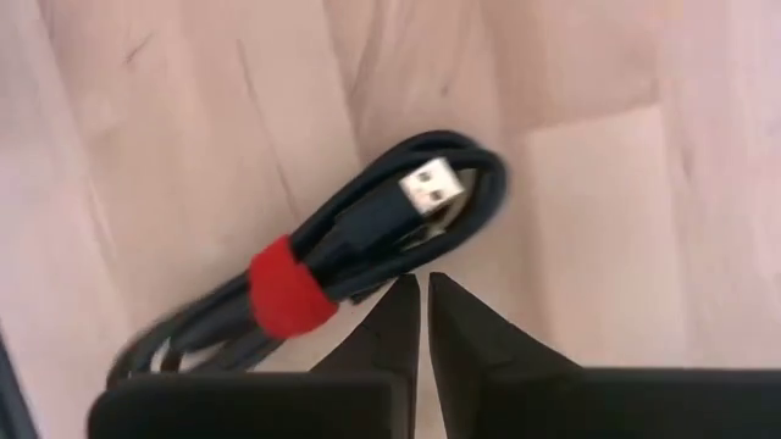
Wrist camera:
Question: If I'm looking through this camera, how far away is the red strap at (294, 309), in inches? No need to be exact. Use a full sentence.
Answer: The red strap at (294, 309) sits 4 in from the camera.

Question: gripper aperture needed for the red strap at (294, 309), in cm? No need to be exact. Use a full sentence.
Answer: From the image, the width of the red strap at (294, 309) is estimated at 2 cm.

